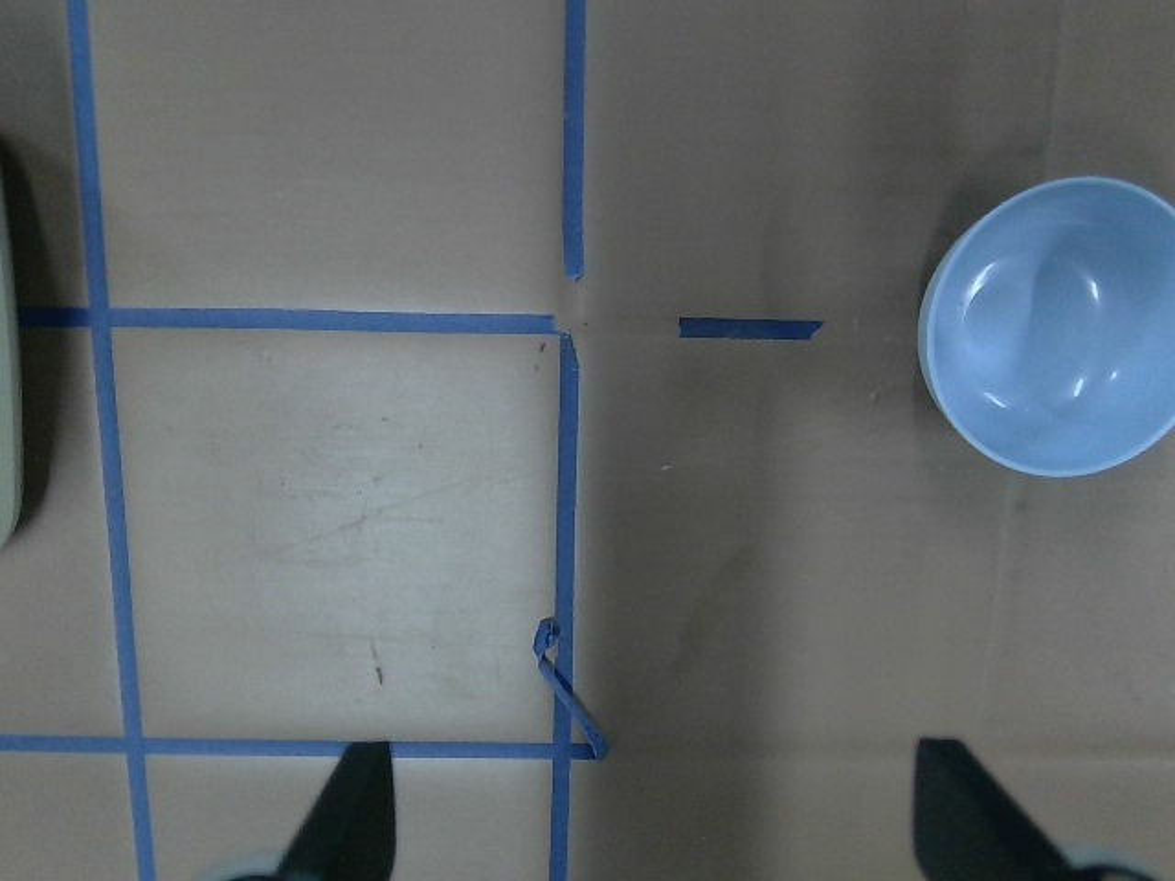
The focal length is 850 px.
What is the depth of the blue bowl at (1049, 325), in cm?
39.3
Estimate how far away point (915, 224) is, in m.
0.432
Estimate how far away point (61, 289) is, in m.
0.431
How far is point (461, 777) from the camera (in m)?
0.485
